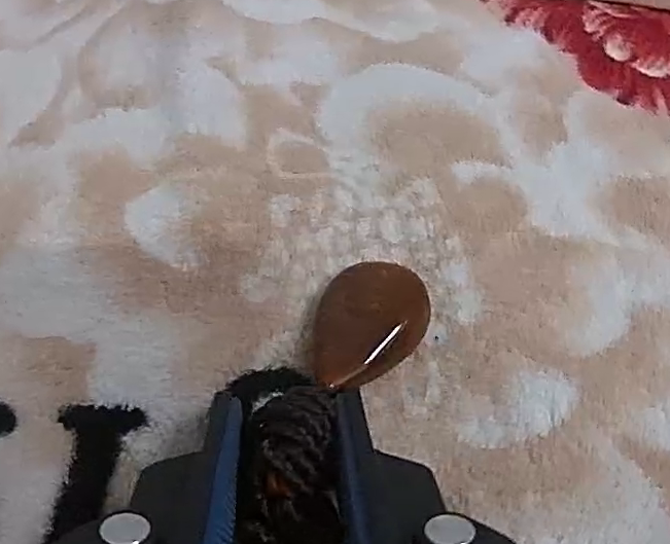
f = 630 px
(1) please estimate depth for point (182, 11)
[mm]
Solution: 217mm.
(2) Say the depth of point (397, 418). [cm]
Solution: Roughly 12.7cm.
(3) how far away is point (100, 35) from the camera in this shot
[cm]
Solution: Approximately 21.1cm.
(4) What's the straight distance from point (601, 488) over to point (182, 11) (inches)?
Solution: Estimated: 8.1in.
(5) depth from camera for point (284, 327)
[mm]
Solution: Depth: 140mm.
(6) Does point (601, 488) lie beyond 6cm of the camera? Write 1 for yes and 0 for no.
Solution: 1
